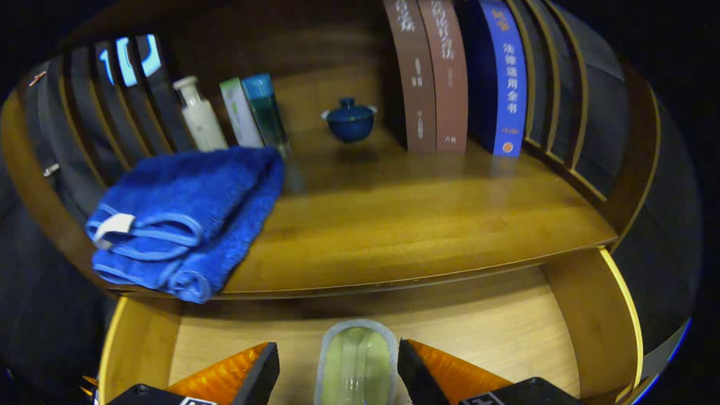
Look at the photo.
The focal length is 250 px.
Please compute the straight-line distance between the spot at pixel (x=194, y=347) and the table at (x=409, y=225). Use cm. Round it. 30
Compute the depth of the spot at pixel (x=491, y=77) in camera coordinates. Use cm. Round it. 23
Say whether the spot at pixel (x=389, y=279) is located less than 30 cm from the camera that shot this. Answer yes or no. yes
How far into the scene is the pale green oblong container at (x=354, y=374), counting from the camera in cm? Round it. 19
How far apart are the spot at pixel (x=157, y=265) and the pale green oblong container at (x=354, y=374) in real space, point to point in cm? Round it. 21
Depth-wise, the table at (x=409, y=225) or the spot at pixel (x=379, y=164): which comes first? table at (x=409, y=225)
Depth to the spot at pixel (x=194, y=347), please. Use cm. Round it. 21
